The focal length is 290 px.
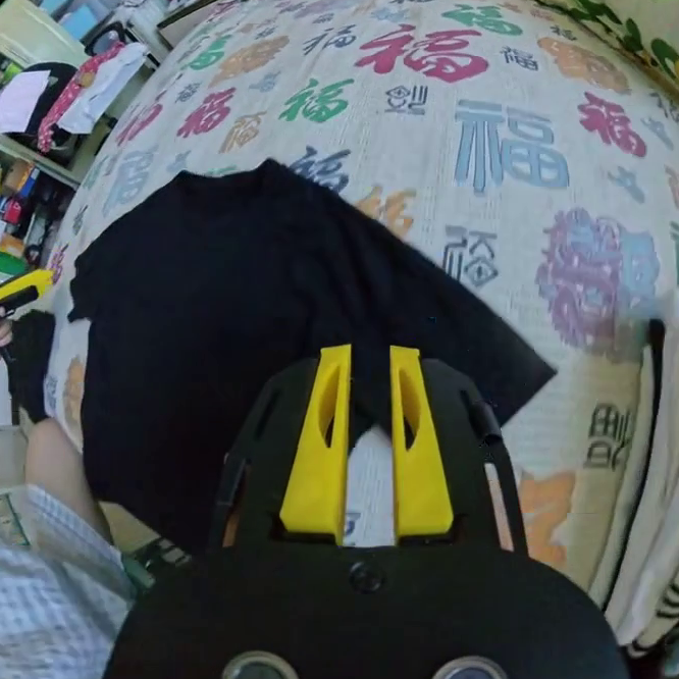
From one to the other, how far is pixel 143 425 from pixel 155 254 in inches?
8.64

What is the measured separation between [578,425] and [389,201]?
270 mm

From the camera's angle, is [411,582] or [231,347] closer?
[411,582]

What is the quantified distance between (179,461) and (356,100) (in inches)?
18.77

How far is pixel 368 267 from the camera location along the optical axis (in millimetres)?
245

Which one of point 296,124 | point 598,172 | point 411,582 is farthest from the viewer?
point 296,124

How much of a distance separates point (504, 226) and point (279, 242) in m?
0.214

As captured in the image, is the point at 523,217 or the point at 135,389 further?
the point at 135,389

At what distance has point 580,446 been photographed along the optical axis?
0.182 meters

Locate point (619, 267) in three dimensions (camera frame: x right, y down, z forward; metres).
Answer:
(0.266, -0.075, 0.187)

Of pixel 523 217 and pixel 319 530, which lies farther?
pixel 523 217

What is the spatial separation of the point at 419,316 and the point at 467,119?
0.242 m

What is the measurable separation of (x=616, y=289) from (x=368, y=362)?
0.816 ft

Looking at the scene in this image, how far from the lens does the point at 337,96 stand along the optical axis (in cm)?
29.6

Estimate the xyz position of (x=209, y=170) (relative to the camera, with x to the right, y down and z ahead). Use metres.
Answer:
(-0.184, -0.233, 0.340)

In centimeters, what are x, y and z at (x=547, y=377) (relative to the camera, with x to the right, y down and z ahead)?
(17.4, 3.1, 19.9)

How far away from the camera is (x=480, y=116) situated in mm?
244

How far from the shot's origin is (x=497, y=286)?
221 millimetres

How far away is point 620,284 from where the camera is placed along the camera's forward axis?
0.611 ft

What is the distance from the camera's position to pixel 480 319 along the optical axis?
0.217m

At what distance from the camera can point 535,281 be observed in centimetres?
21.1

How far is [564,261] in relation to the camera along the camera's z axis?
0.205 m

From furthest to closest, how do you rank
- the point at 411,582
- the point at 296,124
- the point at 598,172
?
1. the point at 296,124
2. the point at 598,172
3. the point at 411,582
